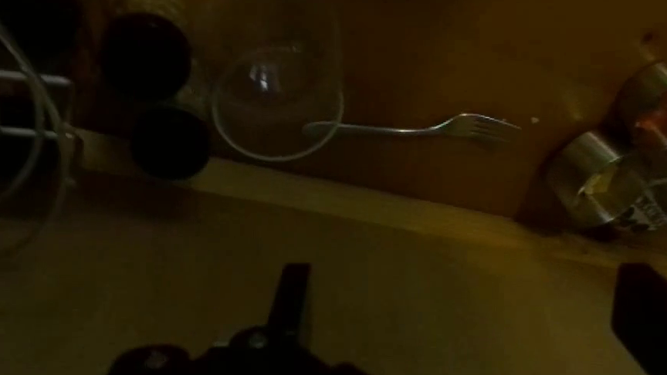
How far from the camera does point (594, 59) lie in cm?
44.9

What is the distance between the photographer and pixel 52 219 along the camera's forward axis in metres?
0.353

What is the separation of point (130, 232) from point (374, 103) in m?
0.203

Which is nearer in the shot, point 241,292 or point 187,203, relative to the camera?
point 241,292

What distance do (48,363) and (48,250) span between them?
0.241 ft

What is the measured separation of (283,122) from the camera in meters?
0.441

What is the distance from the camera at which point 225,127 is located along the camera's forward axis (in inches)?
16.89

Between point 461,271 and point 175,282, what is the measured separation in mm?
236

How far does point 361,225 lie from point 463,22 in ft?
0.570

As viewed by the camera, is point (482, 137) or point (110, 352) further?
point (482, 137)

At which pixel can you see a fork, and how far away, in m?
[462,126], 0.472 m

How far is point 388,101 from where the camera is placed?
44.5cm

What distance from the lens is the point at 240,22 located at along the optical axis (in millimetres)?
386

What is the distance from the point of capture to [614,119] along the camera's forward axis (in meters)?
0.494

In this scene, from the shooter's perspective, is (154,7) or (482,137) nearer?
(154,7)

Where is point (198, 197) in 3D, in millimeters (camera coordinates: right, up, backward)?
(-97, -7, -413)

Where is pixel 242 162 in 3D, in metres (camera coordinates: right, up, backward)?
(-0.073, 0.020, -0.460)

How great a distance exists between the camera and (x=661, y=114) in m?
0.464
